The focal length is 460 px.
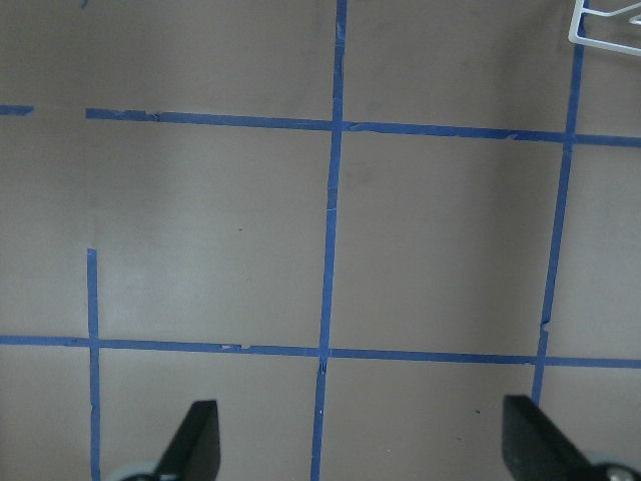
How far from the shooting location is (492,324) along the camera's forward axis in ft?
1.64

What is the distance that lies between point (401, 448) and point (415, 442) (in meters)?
0.02

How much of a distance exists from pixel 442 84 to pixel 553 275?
23.3 cm

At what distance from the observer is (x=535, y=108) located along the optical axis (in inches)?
18.45

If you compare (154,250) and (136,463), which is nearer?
(154,250)

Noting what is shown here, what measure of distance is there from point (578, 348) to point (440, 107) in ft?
0.99

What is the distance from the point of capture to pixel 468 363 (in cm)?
50.7

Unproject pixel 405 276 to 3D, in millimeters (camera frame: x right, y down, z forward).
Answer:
(84, 41, 491)

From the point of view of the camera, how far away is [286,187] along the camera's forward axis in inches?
18.70

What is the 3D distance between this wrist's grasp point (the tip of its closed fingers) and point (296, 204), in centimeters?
33.4

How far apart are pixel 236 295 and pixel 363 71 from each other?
0.862 feet

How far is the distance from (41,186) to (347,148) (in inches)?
12.34

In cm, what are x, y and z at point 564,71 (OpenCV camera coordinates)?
(23.9, -16.7, 46.4)

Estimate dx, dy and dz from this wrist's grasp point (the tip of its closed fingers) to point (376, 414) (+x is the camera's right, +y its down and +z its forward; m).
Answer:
(0.045, 0.136, 0.354)

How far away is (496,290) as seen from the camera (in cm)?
49.6

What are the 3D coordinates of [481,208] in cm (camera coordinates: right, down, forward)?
(16.2, -3.0, 48.2)

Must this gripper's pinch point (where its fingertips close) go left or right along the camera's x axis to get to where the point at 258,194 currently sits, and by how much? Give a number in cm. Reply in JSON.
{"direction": "left", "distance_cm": 8.0}

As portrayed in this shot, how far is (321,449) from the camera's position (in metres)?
0.52

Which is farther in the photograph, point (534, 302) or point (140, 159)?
point (534, 302)

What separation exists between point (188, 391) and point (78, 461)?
15.1 cm

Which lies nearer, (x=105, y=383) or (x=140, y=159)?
(x=140, y=159)

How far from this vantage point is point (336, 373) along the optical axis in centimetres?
50.5

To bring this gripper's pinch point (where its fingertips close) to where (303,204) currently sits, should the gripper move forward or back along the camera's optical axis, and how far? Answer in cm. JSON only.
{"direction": "forward", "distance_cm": 31.8}

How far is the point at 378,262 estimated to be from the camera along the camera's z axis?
1.601 ft

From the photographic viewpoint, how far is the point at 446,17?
17.87 inches
